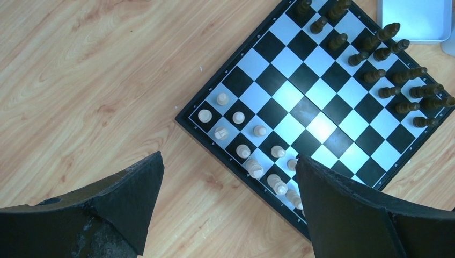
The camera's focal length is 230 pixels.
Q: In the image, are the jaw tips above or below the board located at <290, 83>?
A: The jaw tips appear below the board located at <290, 83> in the image.
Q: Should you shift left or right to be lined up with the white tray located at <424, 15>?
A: Right, no doubt.
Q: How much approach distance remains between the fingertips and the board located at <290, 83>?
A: Estimated 16.8 centimetres.
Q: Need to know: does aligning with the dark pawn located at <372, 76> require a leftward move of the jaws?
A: No
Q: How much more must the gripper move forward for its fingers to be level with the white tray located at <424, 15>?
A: Around 26.0 centimetres to go.
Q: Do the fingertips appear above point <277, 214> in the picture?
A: Yes.
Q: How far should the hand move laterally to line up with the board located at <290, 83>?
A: Looks like 8.0 centimetres right.
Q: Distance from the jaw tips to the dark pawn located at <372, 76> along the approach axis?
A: 16.9 centimetres in the pointing direction.
